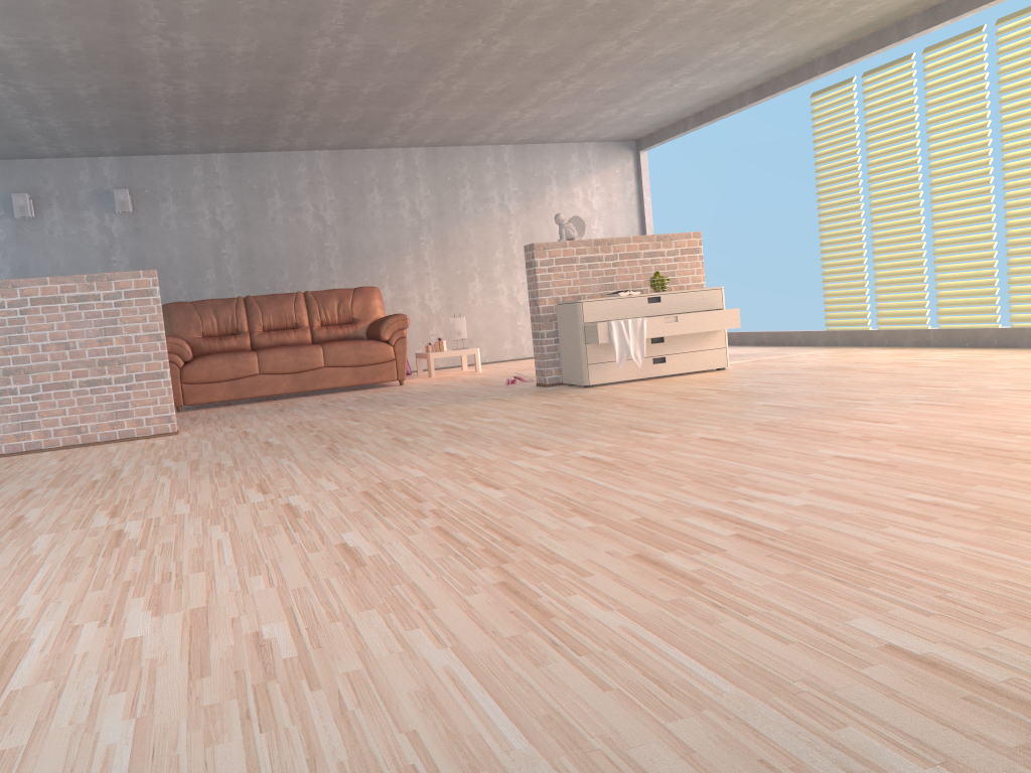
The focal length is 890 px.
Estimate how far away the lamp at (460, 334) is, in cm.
919.4
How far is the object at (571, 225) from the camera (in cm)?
668.1
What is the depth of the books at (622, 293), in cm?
644.8
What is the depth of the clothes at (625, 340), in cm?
606.6
